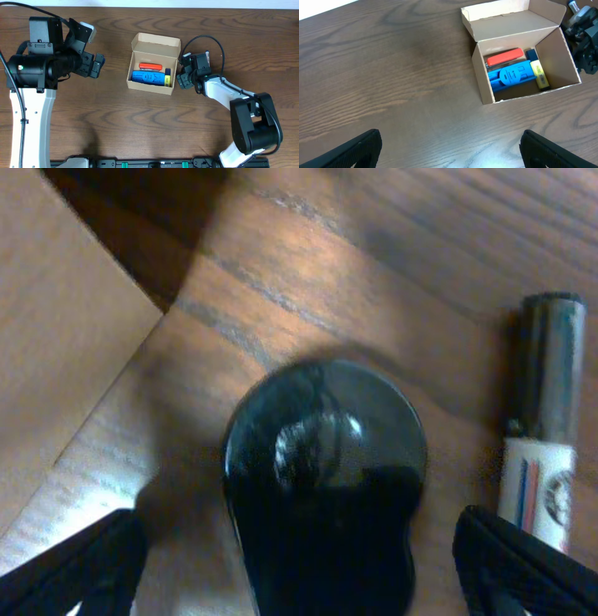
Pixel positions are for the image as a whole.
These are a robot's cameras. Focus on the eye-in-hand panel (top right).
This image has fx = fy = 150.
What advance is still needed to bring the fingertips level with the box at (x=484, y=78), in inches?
9.3
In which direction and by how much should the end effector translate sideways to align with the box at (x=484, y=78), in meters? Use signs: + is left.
-0.077
